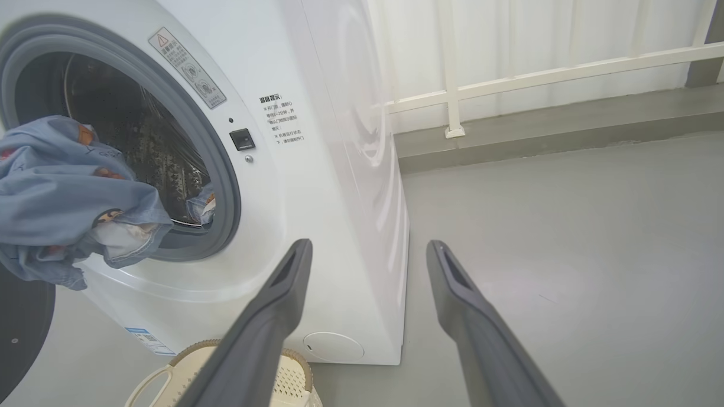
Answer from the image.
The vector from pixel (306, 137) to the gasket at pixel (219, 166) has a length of 125 mm.
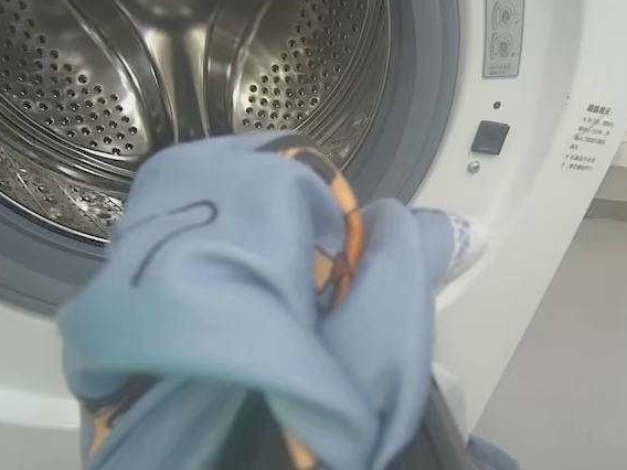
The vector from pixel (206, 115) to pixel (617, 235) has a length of 1041 mm.
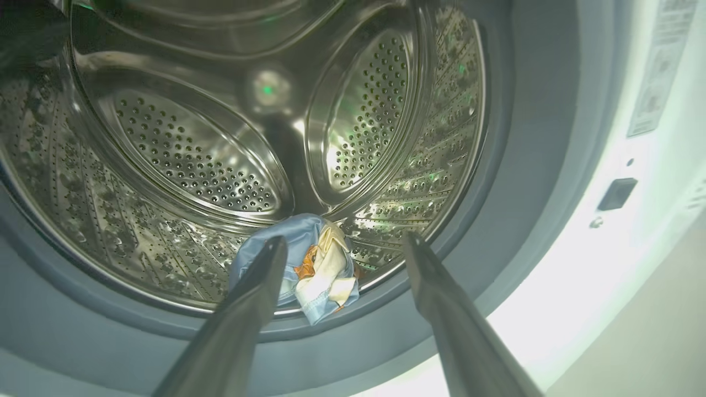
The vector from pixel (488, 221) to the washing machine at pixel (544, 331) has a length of 121 mm.
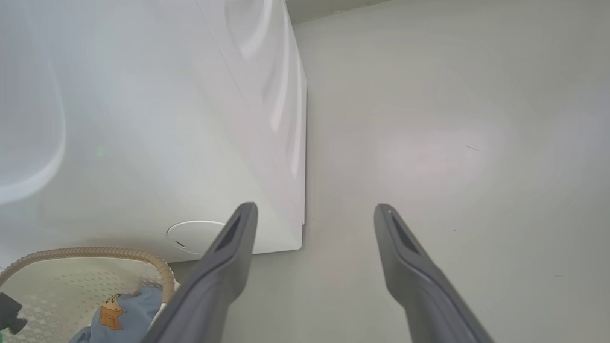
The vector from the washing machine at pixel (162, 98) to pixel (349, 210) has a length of 315 mm.
